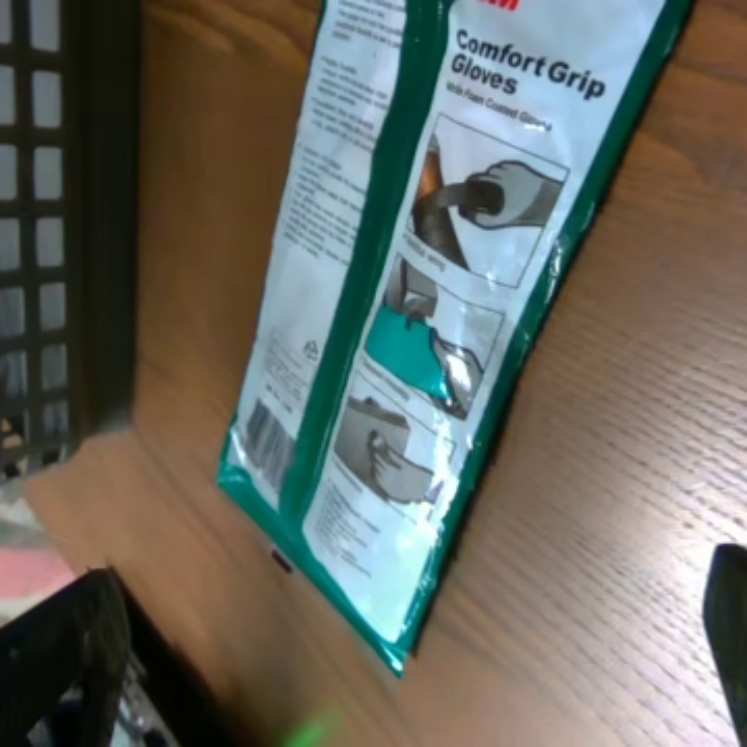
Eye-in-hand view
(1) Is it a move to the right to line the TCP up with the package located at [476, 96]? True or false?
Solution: True.
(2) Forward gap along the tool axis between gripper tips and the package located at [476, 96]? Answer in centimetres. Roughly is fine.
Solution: 14
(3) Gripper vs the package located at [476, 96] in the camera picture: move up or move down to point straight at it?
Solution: up
